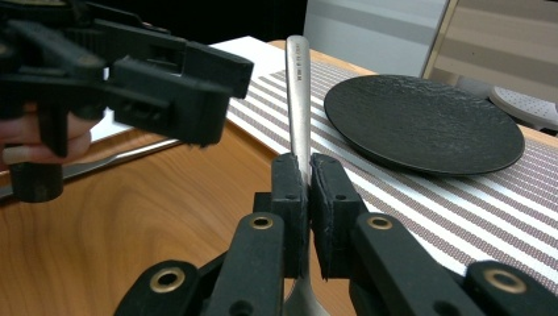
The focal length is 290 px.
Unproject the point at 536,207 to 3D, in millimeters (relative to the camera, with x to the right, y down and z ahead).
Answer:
(223, 43, 246)

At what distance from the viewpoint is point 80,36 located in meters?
0.142

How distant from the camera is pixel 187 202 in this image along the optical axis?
0.232 meters

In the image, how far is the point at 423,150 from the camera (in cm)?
28.7

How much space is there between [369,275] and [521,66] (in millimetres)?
1424

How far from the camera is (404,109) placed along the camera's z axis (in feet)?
1.155

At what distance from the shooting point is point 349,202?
74 millimetres

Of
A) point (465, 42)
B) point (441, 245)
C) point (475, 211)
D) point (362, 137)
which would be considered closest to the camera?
point (441, 245)

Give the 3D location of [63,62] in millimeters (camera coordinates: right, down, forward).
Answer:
(-76, -33, 100)

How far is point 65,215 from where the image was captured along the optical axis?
0.709 feet

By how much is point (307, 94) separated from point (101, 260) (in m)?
0.172

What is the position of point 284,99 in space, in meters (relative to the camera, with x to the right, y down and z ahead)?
(0.009, -0.077, 0.382)

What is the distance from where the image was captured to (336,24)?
4.983 feet

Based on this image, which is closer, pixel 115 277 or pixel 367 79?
pixel 115 277

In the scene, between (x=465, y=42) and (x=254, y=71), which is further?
(x=465, y=42)

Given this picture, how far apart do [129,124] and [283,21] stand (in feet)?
4.706

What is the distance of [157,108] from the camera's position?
0.101 meters

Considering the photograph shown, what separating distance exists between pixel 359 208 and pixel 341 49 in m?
1.640

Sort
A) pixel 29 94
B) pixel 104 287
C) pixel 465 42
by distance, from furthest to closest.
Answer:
1. pixel 465 42
2. pixel 104 287
3. pixel 29 94

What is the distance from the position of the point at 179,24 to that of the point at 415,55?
103.7 cm

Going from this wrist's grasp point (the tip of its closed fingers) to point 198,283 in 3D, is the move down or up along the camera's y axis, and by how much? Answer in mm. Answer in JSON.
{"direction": "down", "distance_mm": 18}

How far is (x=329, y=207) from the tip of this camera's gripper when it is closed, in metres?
0.038

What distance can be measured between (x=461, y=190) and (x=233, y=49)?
437 millimetres

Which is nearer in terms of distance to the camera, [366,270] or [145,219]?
[366,270]

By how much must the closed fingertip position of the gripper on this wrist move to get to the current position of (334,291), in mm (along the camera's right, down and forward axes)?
(27, 78, 67)

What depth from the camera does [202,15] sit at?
111.8 cm

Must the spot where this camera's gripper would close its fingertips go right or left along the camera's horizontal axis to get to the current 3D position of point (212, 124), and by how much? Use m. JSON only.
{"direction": "left", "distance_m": 0.034}
